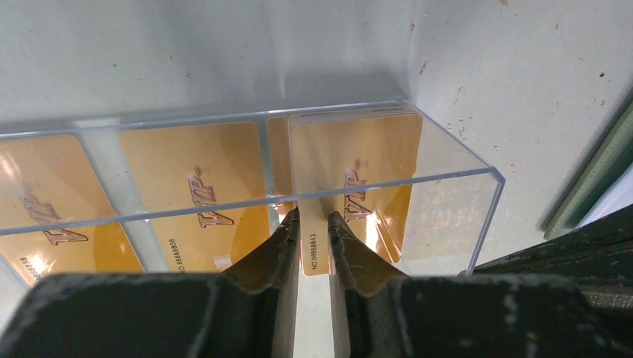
Would the gripper have to move left or right to meet the card at pixel 51,190?
left
